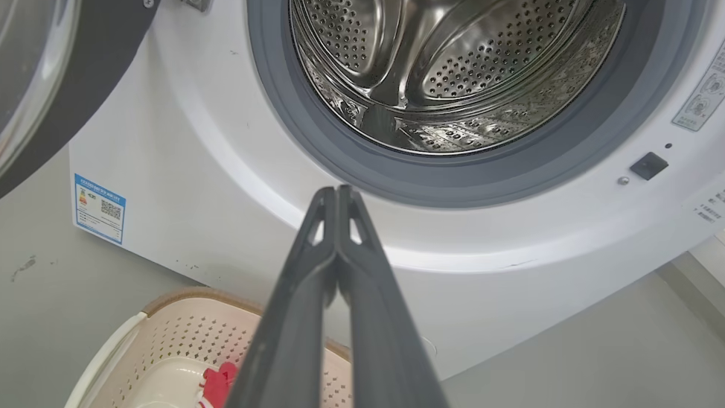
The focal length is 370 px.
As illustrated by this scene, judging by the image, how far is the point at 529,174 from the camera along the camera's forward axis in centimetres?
36.0

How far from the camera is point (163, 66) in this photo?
1.047 ft

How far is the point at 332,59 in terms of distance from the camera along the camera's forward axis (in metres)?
0.68

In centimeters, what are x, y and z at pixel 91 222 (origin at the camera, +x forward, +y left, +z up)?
(50.0, 38.4, -2.7)

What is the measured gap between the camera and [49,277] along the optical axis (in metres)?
0.48

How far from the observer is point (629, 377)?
0.93 m

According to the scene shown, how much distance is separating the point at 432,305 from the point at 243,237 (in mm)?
255

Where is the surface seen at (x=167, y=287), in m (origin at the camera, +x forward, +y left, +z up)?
(0.546, 0.292, -0.126)

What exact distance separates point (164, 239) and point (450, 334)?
1.357 ft

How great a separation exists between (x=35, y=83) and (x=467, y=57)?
65.3 cm

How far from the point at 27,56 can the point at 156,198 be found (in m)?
0.32

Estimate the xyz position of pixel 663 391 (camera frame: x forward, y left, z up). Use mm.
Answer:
(959, -755, -471)

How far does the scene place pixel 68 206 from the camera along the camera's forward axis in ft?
1.81

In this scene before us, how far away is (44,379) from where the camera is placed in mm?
418

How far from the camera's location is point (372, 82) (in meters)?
0.70

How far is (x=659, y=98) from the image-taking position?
293 mm

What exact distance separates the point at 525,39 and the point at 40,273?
0.84 meters

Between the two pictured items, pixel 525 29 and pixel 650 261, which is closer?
pixel 650 261

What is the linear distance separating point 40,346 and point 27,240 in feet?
0.52

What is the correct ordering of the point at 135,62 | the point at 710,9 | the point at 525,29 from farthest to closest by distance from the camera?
the point at 525,29 → the point at 135,62 → the point at 710,9

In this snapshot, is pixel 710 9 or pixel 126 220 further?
pixel 126 220

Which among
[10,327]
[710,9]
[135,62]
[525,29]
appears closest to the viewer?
[710,9]

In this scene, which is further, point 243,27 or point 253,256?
point 253,256
